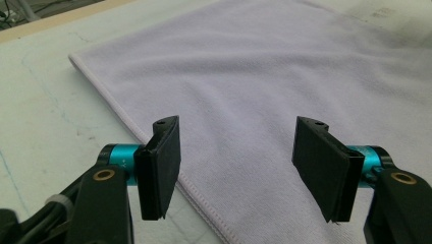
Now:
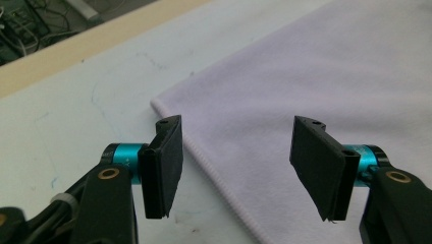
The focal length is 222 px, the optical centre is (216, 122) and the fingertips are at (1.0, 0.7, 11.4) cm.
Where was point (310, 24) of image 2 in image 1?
[211, 11]
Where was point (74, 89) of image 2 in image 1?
[8, 56]
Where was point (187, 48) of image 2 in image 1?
[111, 27]
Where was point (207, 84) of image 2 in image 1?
[118, 47]
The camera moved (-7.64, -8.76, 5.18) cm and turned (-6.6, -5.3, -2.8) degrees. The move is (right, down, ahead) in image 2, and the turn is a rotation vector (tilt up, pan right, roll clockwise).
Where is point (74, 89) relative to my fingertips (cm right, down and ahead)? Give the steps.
Match in image 1: (8, 56)
Lens distortion: small
With the camera's turn undone = (8, 56) rotated by (6.6, 5.3, 2.8) degrees = (40, 24)
Shift in y = 24 - 89 = -65 px
Pixels from centre = 24 - 122 = -98 px
Depth = (focal length * move down - pixels from centre * move ahead) / shift = (222 * (-8.76) - (-98) * 5.18) / (-65) = (-1944.72 - (-507.64)) / (-65) = -1437.08 / (-65) = 22.1 cm
Right of the camera = (x - centre x) * depth / focal length = (74 - 216) * 22.1 / 222 = -14.1 cm
Down from the camera = (y - centre y) * depth / focal length = (89 - 122) * 22.1 / 222 = -3.3 cm
Offset = (right, down, depth) - fingertips = (-14.1, -3.3, 22.1) - (1.0, 0.7, 11.4) = (-15.1, -4.0, 10.7) cm
Between the fingers? no
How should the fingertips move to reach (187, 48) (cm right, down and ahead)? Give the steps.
Match in image 1: (111, 27)
Lens distortion: small
With the camera's turn undone = (111, 27) rotated by (6.6, 5.3, 2.8) degrees = (135, -5)
Shift in y = -5 - 48 = -53 px
Pixels from centre = -5 - 122 = -127 px
Depth = (focal length * move down - pixels from centre * move ahead) / shift = (222 * (-8.76) - (-127) * 5.18) / (-53) = (-1944.72 - (-657.86)) / (-53) = -1286.86 / (-53) = 24.3 cm
Right of the camera = (x - centre x) * depth / focal length = (187 - 216) * 24.3 / 222 = -3.2 cm
Down from the camera = (y - centre y) * depth / focal length = (48 - 122) * 24.3 / 222 = -8.1 cm
Offset = (right, down, depth) - fingertips = (-3.2, -8.1, 24.3) - (1.0, 0.7, 11.4) = (-4.2, -8.8, 12.9) cm
Between the fingers? no
